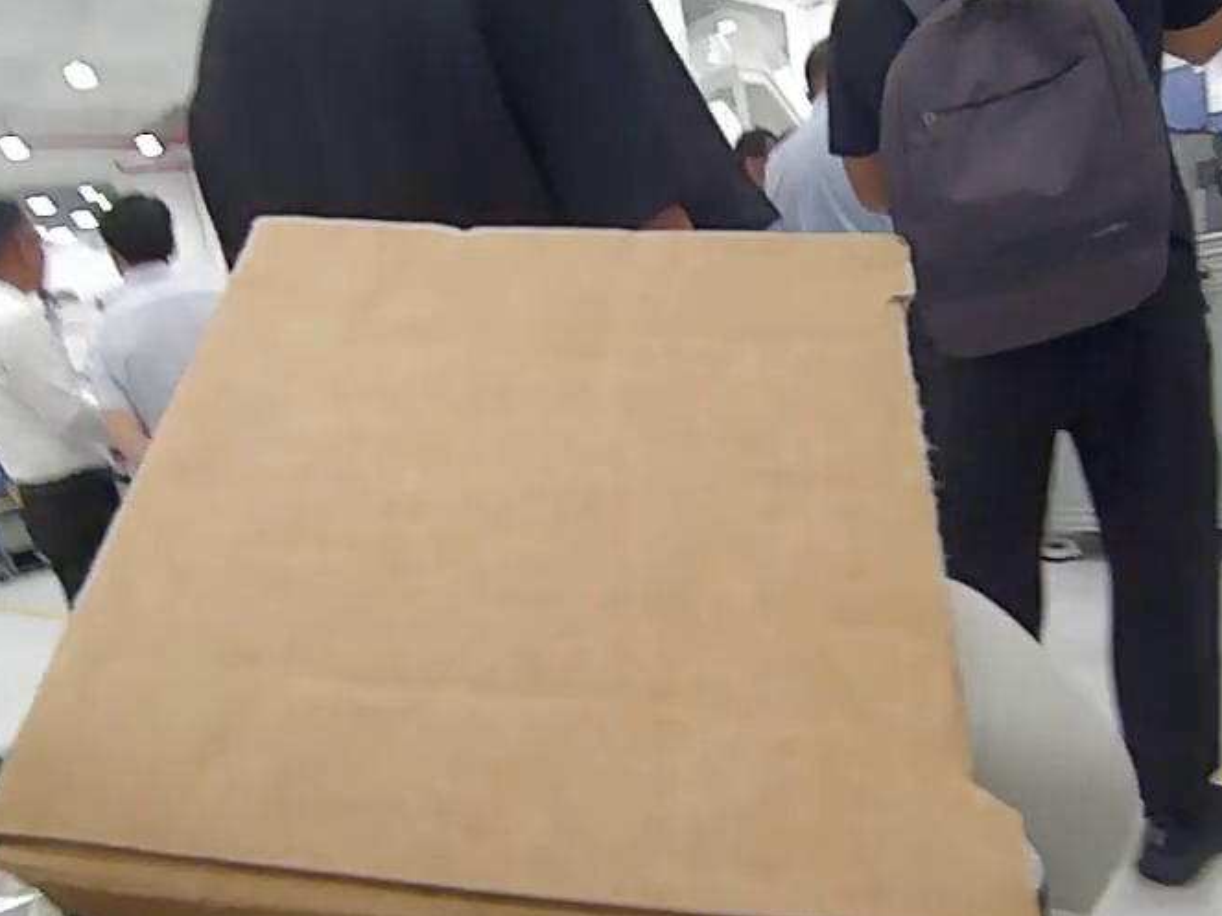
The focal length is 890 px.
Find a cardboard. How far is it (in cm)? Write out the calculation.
Pixel: (500, 681)
Endpoints: (67, 630), (953, 657)
Size in pixels = √((953 - 67)² + (657 - 630)²) = 886 px
Real size ≈ 8.1 cm
Distance = focal length · real size / size in pixels = 890 · 8.1 / 886 = 8.1 cm
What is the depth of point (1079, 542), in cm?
282.3
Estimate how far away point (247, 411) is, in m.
0.097
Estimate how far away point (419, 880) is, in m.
0.067
